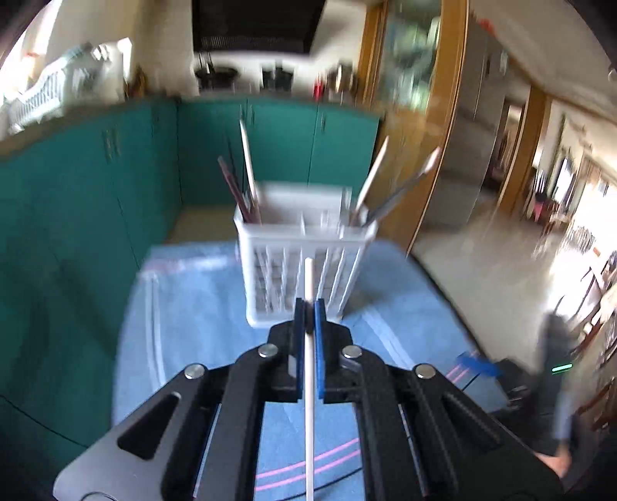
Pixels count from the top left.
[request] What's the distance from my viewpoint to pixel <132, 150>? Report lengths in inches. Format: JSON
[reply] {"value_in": 26.2}
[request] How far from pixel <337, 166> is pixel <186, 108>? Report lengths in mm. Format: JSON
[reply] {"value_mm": 1034}
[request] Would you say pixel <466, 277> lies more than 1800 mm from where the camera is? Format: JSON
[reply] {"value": false}
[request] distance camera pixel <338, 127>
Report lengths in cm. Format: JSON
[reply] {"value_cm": 134.7}
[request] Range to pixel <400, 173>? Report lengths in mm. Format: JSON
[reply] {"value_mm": 1244}
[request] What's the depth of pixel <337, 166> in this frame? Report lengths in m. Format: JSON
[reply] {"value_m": 1.509}
